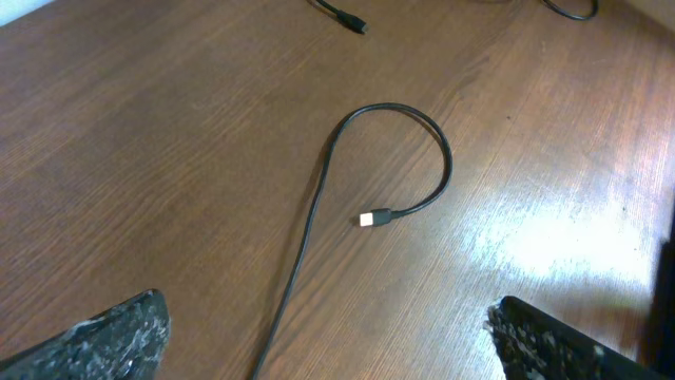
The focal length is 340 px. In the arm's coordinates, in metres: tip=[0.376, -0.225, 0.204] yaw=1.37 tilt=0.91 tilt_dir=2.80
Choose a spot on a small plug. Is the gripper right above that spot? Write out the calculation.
Small plug: at (378, 216)
Spot straight below the gripper: (289, 337)
Offset right in the picture: about 0.080 m
Offset up in the picture: about 0.111 m
Picture right, in the arm's axes = (cos(yaw), sin(yaw)) = (cos(1.37), sin(1.37)) = (0.199, 0.980)
Picture up, in the arm's axes = (-sin(yaw), cos(yaw)) = (-0.980, 0.199)
Move = offset right * picture right + offset up * picture up = 0.080 * (0.199, 0.980) + 0.111 * (-0.980, 0.199) = (-0.093, 0.100) m
Target = tip + move = (0.376, -0.225) + (-0.093, 0.100) = (0.283, -0.125) m
Length of the move = sqrt((-0.093)^2 + 0.100^2) = 0.137 m
Lined up (within 0.02 m)? 0.137 >= 0.02, so no
